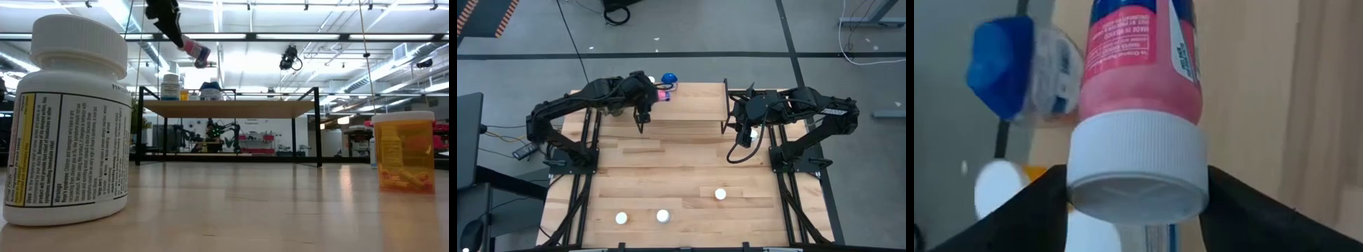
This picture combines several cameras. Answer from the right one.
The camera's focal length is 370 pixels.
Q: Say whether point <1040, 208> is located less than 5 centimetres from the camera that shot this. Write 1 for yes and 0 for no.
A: 0
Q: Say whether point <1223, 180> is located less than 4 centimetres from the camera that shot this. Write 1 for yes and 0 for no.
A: 0
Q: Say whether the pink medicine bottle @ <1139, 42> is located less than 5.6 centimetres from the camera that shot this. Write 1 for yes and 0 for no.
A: 0
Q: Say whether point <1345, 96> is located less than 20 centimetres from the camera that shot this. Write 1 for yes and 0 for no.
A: 0
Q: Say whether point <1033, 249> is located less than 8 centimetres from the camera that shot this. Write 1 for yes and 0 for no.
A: 1
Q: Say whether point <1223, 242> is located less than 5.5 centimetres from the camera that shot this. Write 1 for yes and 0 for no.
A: 0
